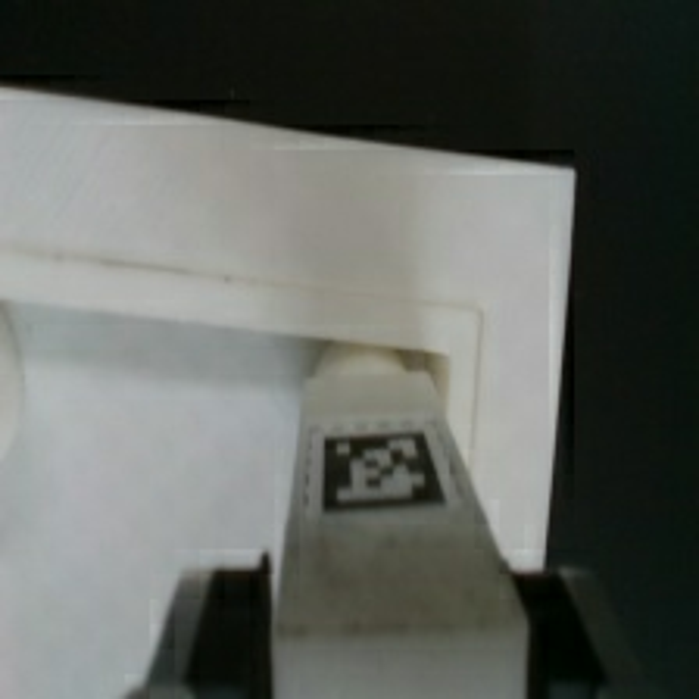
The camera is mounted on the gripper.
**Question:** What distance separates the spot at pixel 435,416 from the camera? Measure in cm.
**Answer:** 9.4 cm

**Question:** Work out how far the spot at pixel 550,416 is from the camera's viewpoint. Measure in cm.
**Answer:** 12.1 cm

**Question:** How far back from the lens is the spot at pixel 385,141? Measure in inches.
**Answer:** 5.5 in

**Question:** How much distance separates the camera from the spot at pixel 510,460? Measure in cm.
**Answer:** 12.2 cm

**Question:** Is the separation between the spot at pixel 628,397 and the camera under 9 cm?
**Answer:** no

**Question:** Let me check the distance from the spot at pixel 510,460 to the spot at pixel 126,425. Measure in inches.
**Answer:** 4.2 in

